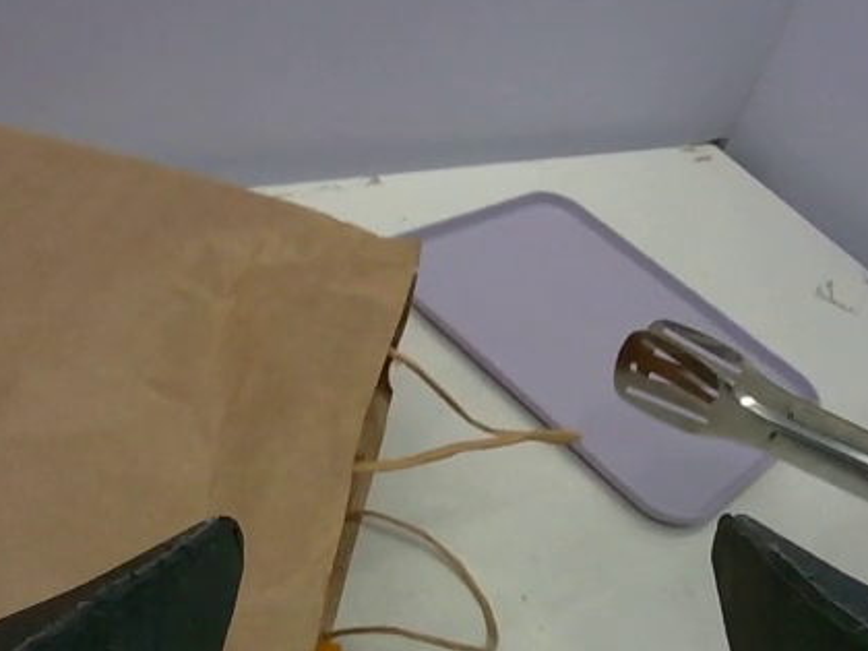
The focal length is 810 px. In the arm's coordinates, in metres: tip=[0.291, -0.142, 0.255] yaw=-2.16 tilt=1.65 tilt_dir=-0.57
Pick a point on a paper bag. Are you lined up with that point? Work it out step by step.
Paper bag: at (116, 350)
Spot straight below the gripper: below the picture
Error right in the picture ≈ -0.127 m
Error up in the picture ≈ 0.146 m
Picture right, in the arm's axes = (cos(yaw), sin(yaw)) = (cos(-2.16), sin(-2.16)) = (-0.556, -0.831)
Picture up, in the arm's axes = (-sin(yaw), cos(yaw)) = (0.831, -0.556)
Move = error right * picture right + error up * picture up = -0.127 * (-0.556, -0.831) + 0.146 * (0.831, -0.556) = (0.192, 0.024) m
New position = tip + move = (0.291, -0.142) + (0.192, 0.024) = (0.483, -0.118) m
Distance to move = sqrt(0.192^2 + 0.024^2) = 0.193 m
Lined up (within 0.02 m)? 0.193 >= 0.02, so no
